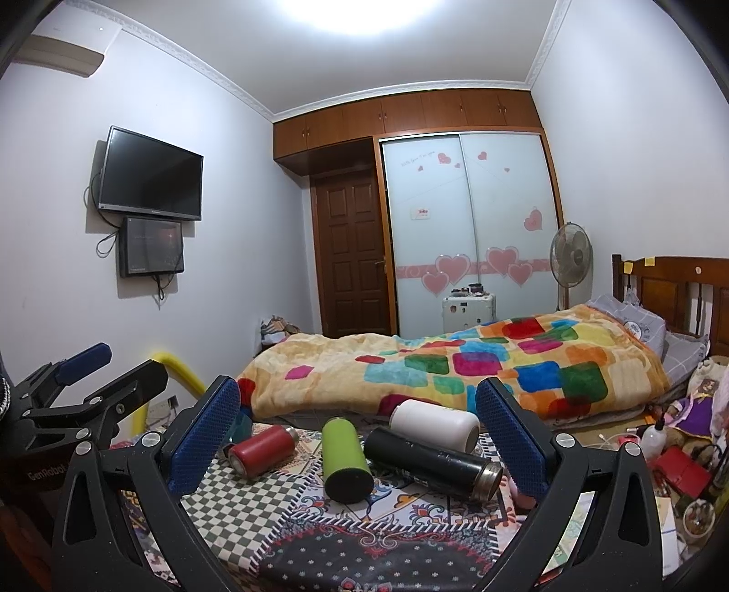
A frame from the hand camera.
<question>Tell which is farther away: the surface at (276, 503) or the surface at (544, 408).
(1) the surface at (544, 408)
(2) the surface at (276, 503)</question>
<answer>1</answer>
<question>Which one is less deep in the scene, the surface at (228, 199) or the surface at (261, 198)?
(1) the surface at (228, 199)
(2) the surface at (261, 198)</question>
<answer>1</answer>
<question>What is the true 3D distance from the surface at (544, 408) to the surface at (261, 198)?
(1) 4.7 feet
(2) 7.9 feet</question>
<answer>2</answer>
<question>Work out how far the surface at (509, 232) is from the camera's viewpoint.
(1) 12.4 feet
(2) 23.6 feet
(3) 6.5 feet
(4) 45.2 feet</question>
<answer>3</answer>
<question>Depth of the surface at (530, 291) from the viewer?
(1) 6.4 feet
(2) 13.3 feet
(3) 27.4 feet
(4) 3.1 feet</question>
<answer>1</answer>
